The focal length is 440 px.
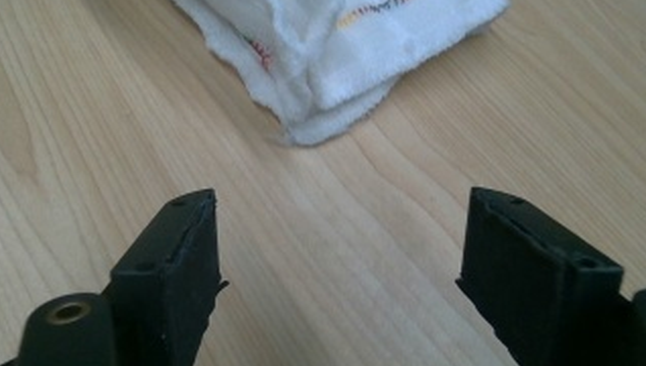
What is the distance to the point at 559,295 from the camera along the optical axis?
0.235 feet

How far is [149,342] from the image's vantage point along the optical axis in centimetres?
6.8

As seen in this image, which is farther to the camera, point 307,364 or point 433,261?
point 433,261

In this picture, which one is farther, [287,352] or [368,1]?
[368,1]

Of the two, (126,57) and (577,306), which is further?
(126,57)

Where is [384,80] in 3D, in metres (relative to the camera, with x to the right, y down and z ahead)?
(0.025, -0.042, 0.183)

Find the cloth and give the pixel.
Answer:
(332,13)

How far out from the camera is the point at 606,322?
0.07 metres

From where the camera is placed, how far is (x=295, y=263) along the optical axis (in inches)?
5.95

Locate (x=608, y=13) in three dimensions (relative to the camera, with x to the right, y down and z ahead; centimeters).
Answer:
(16.1, -9.6, 25.6)

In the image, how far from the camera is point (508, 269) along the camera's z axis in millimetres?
85

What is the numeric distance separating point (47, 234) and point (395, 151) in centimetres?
12.8

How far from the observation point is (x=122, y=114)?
0.523ft

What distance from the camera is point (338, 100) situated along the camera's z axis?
173 millimetres

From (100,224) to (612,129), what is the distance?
0.745 feet

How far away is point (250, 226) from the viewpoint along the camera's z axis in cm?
15.3

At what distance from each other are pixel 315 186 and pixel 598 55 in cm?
17.7

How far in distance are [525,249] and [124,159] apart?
0.13m
